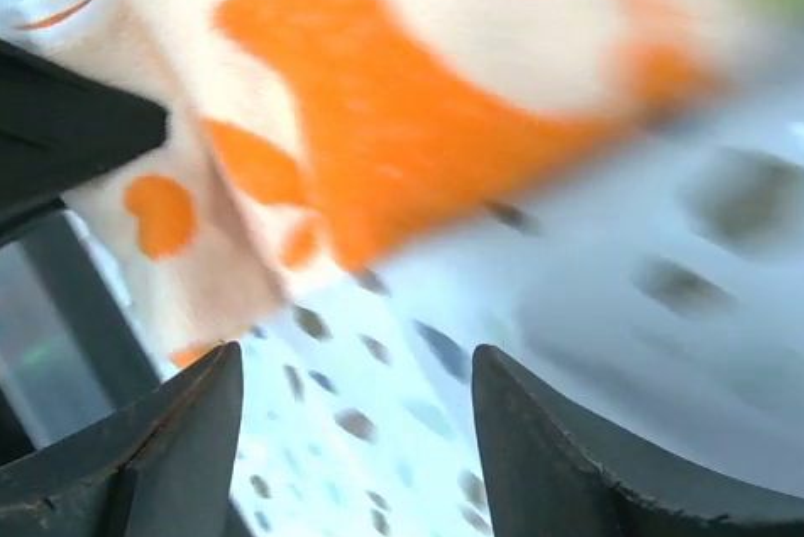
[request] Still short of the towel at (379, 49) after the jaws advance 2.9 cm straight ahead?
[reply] Yes
